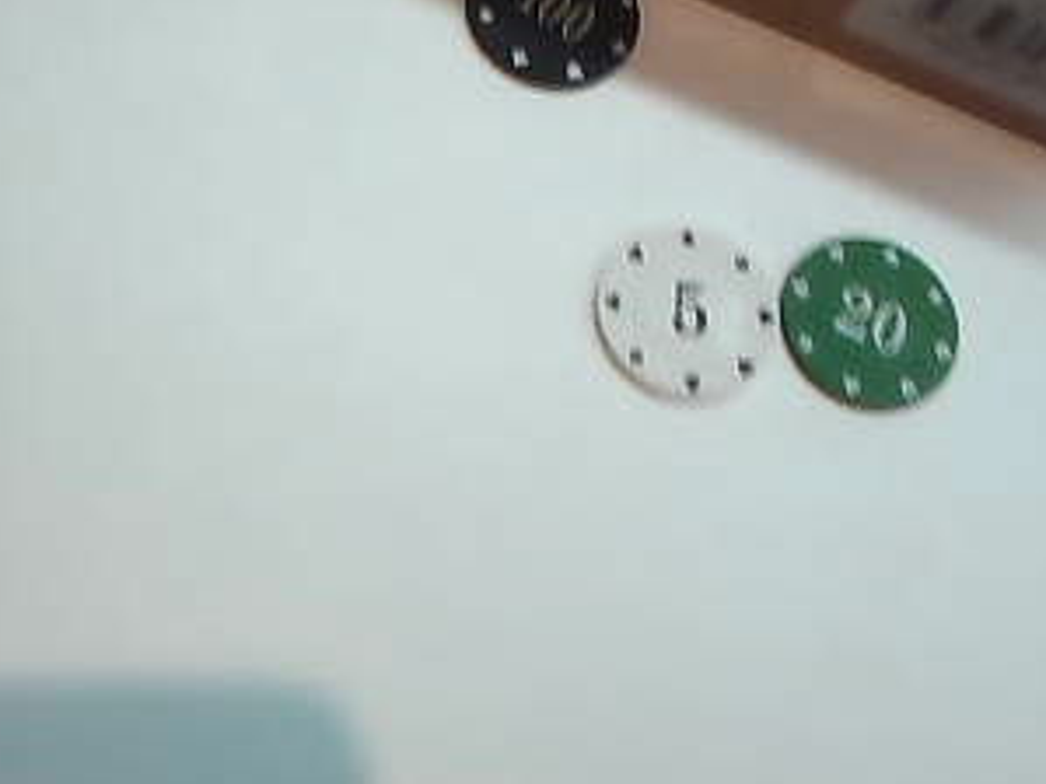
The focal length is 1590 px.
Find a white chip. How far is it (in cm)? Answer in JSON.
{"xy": [683, 313], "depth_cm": 32.4}
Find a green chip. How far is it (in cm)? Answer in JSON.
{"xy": [869, 320], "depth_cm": 33.1}
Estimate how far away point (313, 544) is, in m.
0.292
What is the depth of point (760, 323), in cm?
32.6
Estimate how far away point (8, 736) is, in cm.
26.9
